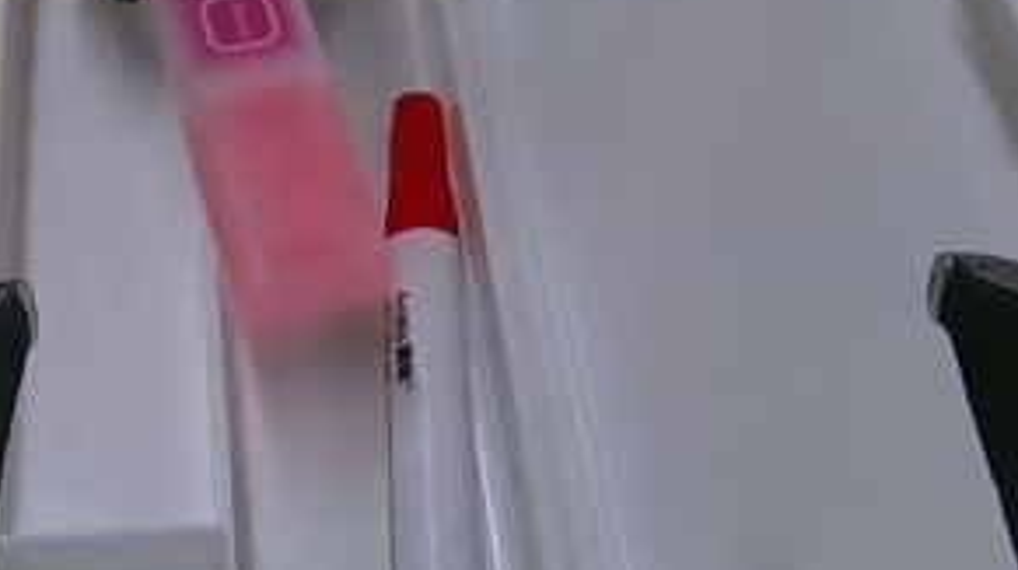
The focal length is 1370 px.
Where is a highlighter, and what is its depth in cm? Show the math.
Pixel: (236, 85)
Endpoints: (169, 70), (314, 30)
Size in the image = √((314 − 169)² + (70 − 30)²) = 150 px
Physical size ≈ 2.6 cm
Distance from the camera = focal length × physical size ÷ size in the image = 1370 × 2.6 ÷ 150 = 23.7 cm
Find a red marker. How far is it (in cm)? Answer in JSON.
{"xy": [425, 487], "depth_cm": 21.9}
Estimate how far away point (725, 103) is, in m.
0.215
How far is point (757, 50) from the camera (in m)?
0.214
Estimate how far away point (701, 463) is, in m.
0.202
